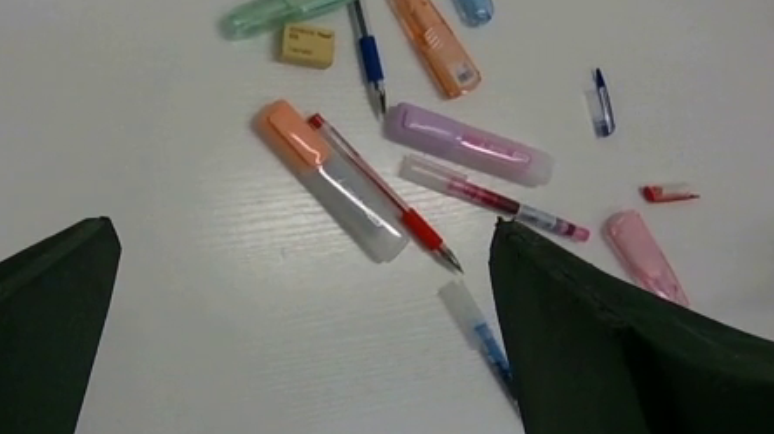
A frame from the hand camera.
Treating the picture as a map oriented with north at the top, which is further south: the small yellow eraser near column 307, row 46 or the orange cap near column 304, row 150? the orange cap
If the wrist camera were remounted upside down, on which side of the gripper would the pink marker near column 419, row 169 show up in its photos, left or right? left
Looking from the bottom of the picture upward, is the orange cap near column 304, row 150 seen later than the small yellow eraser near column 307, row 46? no
